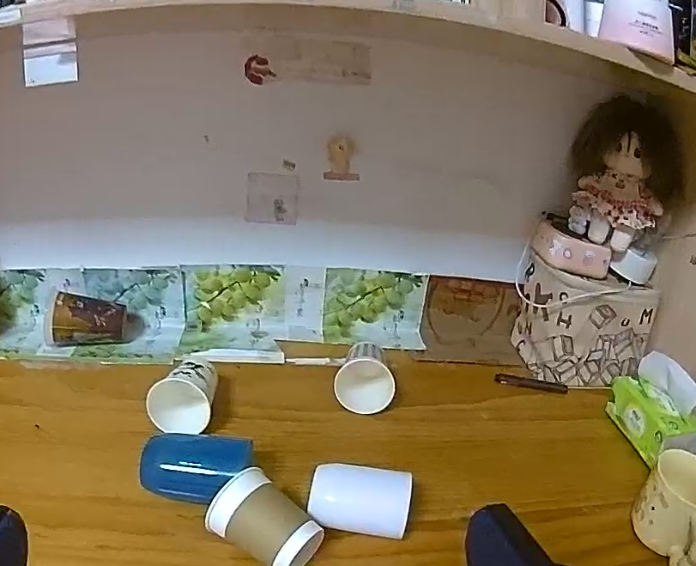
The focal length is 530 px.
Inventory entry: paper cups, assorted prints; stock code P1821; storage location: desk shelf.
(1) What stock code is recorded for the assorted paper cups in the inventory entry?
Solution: The recorded stock code is P1821.
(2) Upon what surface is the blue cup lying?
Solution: On the wooden desk
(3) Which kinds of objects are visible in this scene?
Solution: Cups, a mug, a doll, a tissue pack, a pen-like object and a fabric bag
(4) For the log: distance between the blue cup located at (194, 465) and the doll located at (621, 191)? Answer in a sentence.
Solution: My estimate is 65.4 centimeters.
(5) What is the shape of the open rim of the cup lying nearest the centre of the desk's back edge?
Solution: Round
